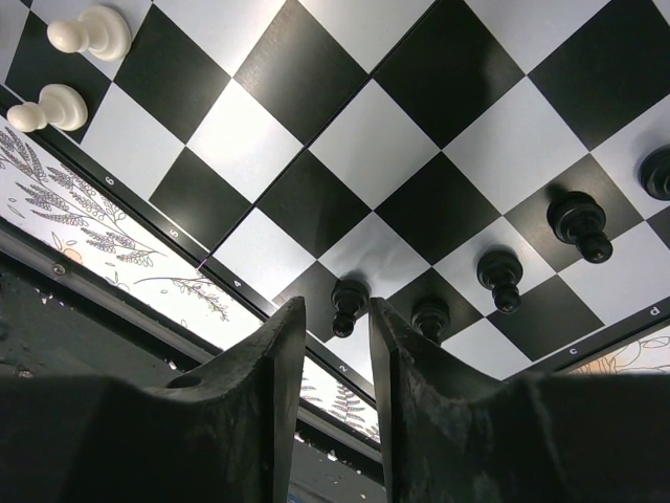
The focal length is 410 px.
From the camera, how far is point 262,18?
4.81 inches

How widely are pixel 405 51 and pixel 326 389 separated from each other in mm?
173

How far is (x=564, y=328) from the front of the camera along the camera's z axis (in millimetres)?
159

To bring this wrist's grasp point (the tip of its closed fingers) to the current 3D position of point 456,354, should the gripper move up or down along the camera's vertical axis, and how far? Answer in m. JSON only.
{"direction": "down", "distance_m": 0.023}

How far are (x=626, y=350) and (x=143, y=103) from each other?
221 millimetres

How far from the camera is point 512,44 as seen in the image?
0.375 feet

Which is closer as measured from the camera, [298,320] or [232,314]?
[298,320]

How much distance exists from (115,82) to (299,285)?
100 mm

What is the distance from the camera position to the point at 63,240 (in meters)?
0.204

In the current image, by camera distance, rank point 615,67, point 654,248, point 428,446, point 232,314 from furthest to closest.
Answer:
1. point 232,314
2. point 654,248
3. point 615,67
4. point 428,446

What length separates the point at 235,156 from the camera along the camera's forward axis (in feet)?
0.482

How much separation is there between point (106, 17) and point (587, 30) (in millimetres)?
141

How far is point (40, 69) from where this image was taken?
14.3cm

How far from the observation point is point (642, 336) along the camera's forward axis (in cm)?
15.6

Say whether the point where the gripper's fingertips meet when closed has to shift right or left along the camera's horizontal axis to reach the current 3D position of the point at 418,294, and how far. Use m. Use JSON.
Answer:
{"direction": "right", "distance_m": 0.033}

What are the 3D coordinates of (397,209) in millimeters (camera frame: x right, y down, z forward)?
(21, -17, 146)

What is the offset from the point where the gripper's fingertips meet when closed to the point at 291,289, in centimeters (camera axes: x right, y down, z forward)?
(-1.8, -0.5, 2.5)

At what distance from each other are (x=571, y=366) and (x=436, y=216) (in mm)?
88

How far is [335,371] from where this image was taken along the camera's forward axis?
0.637ft

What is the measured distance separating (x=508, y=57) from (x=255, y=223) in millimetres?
102

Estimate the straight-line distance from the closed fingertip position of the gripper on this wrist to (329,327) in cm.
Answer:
3.4

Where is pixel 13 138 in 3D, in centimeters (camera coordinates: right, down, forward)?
(-14.4, -5.2, 17.9)

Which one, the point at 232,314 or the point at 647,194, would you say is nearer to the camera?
the point at 647,194

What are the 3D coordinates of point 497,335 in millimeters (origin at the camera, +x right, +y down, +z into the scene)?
(65, 33, 167)

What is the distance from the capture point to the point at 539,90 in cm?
11.9

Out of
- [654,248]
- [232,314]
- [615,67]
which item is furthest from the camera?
[232,314]

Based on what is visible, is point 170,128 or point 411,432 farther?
point 170,128
